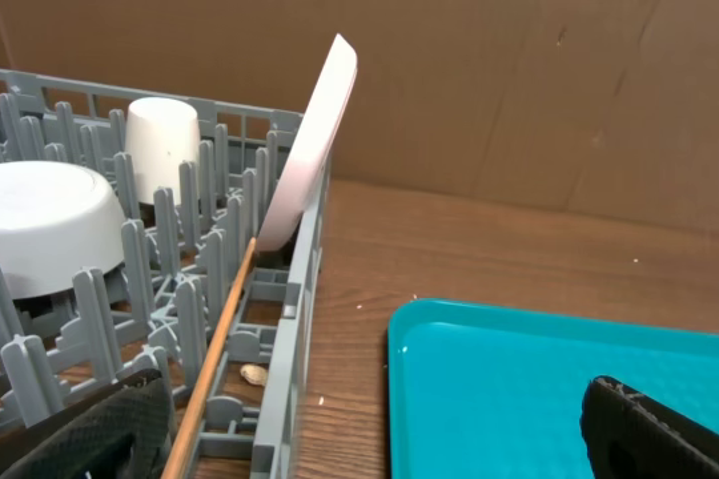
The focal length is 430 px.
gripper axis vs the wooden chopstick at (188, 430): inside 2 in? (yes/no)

no

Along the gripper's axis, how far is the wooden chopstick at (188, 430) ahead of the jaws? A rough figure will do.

approx. 7 cm

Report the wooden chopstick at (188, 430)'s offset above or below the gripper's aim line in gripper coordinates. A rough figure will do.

10 cm down

